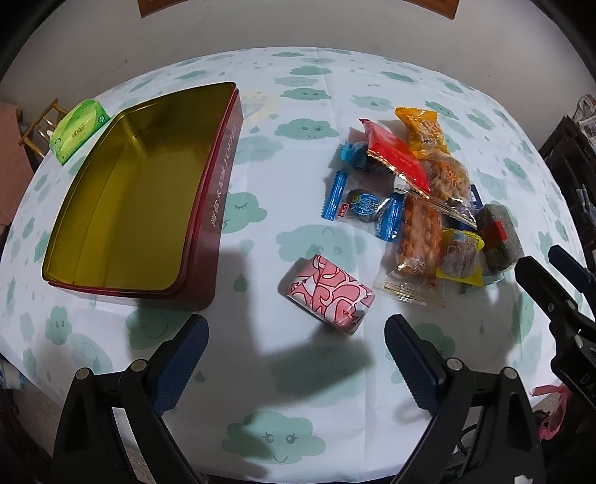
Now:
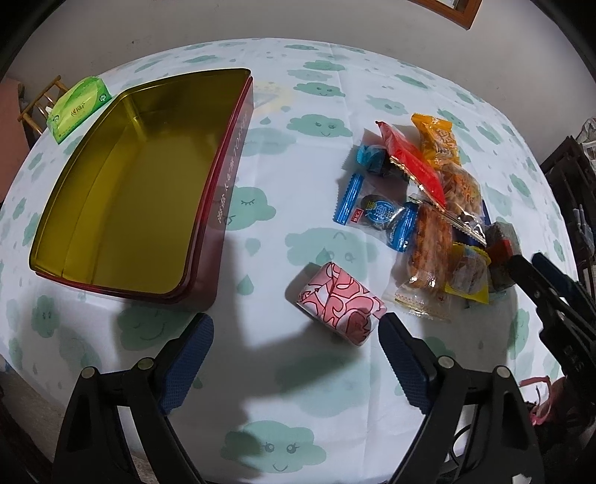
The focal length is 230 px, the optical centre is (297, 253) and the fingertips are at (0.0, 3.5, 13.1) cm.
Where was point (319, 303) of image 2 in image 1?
[307, 293]
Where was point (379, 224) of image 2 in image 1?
[365, 216]
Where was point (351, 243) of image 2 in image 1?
[340, 237]
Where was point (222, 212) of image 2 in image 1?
[216, 216]
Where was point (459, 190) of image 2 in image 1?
[444, 176]
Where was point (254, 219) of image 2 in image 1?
[247, 221]
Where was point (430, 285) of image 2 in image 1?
[419, 271]
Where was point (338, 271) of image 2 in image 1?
[324, 262]
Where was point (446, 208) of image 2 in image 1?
[432, 195]
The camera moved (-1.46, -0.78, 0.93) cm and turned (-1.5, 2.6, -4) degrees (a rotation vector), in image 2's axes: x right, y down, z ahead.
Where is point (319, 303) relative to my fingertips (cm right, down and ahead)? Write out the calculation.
Same point in image 1: (307, 293)
Lens distortion: small
With the camera's turn undone = (307, 293) rotated by (1.5, -2.6, 4) degrees = (294, 287)
Parallax in x = 294 − 319 = -25 px
Pixels from centre = 294 − 297 = -3 px
Depth = (focal length × move right − pixels from centre × move ahead) ÷ parallax = (230 × (-1.46) − (-3) × 0.93) ÷ (-25) = (-335.8 − (-2.79)) ÷ (-25) = -333.01 ÷ (-25) = 13.3 cm
Right of the camera = (x − centre x) × depth ÷ focal length = (319 − 297) × 13.3 ÷ 230 = 1.3 cm
Down from the camera = (y − centre y) × depth ÷ focal length = (303 − 253) × 13.3 ÷ 230 = 2.9 cm
Offset = (right, down, depth) − fingertips = (1.3, 2.9, 13.3) − (0.0, 3.5, 13.1) = (1.3, -0.6, 0.2) cm
Would closing now pinch that exact spot? yes
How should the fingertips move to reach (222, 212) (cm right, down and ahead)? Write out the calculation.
Same point in image 1: (216, 216)
Lens distortion: too large to triangulate
Depth ≈ 15.4 cm
Right of the camera ≈ -5.2 cm
Down from the camera ≈ -2.9 cm
Offset = (right, down, depth) − fingertips = (-5.2, -2.9, 15.4) − (0.0, 3.5, 13.1) = (-5.2, -6.4, 2.3) cm
Would closing now pinch that exact spot? no
